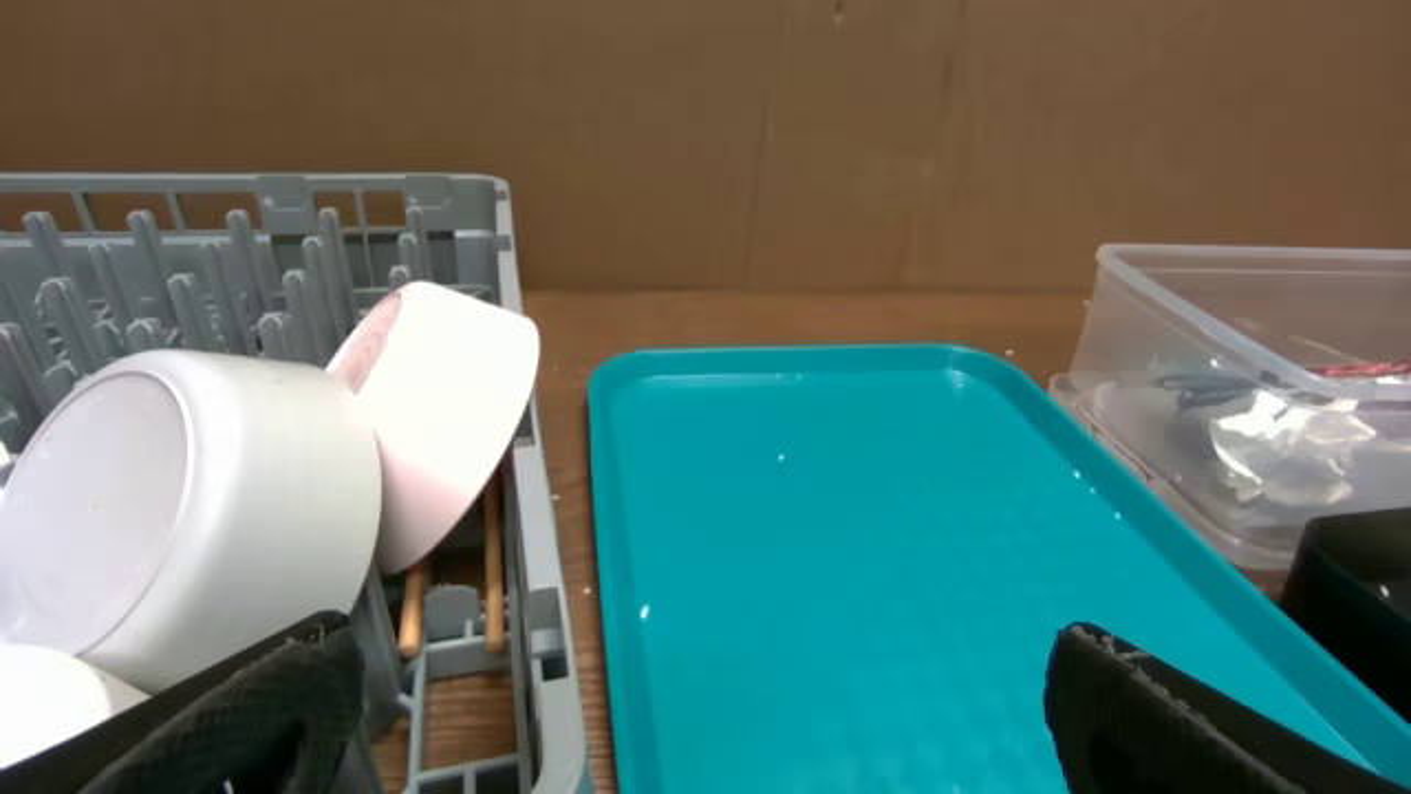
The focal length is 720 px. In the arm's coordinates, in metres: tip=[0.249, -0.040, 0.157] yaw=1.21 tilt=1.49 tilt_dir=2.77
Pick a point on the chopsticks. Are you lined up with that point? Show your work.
Chopsticks: pixel (490, 585)
Where the gripper would land if lowered straight down: below the picture
Error right in the picture ~ -0.074 m
Error up in the picture ~ 0.142 m
Picture right, in the arm's axes = (cos(yaw), sin(yaw)) = (cos(1.21), sin(1.21)) = (0.353, 0.936)
Picture up, in the arm's axes = (-sin(yaw), cos(yaw)) = (-0.936, 0.353)
Move = error right * picture right + error up * picture up = -0.074 * (0.353, 0.936) + 0.142 * (-0.936, 0.353) = (-0.159, -0.019) m
Goal = tip + move = (0.249, -0.040) + (-0.159, -0.019) = (0.090, -0.059) m
Length of the move = sqrt((-0.159)**2 + (-0.019)**2) = 0.160 m
Lined up (within 0.02 m)? 0.160 >= 0.02, so no
